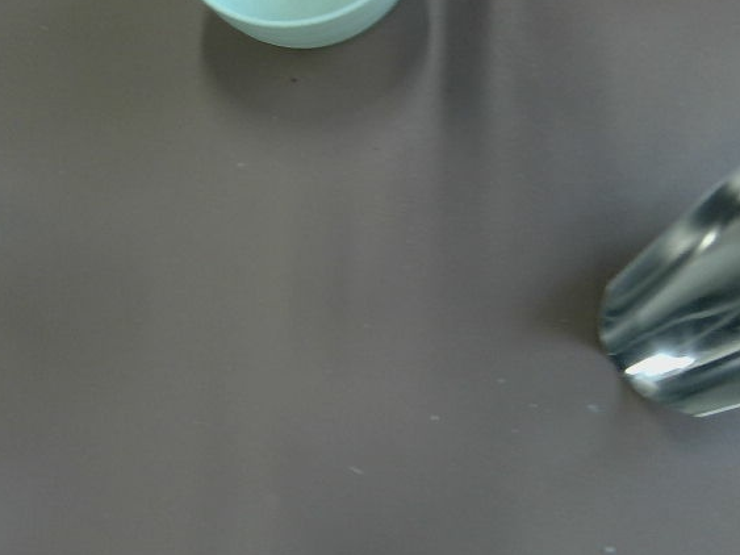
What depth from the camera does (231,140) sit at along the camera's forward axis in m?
0.346

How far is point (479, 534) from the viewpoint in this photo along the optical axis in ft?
0.953

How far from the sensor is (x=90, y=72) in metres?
0.367

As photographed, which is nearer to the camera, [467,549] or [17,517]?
[467,549]

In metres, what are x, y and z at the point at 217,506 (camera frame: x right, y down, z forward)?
(-0.077, 0.116, 0.309)

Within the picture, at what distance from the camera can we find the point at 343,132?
0.338m

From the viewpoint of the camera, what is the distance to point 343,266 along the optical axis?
0.323 m

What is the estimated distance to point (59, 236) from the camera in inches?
13.75

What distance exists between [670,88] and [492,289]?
5.61 inches

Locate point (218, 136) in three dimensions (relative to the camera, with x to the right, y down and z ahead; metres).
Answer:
(-0.087, -0.081, 0.347)

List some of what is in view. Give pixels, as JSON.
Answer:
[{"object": "metal scoop", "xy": [707, 333]}]

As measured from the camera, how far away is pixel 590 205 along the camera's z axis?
12.28 inches

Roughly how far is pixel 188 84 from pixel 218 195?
73 mm

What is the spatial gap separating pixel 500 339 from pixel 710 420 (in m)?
0.102

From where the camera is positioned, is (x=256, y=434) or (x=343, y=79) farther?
(x=343, y=79)

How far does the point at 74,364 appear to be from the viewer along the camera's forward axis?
0.333 m

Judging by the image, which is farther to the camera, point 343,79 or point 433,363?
point 343,79

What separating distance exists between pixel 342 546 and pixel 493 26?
11.24 inches
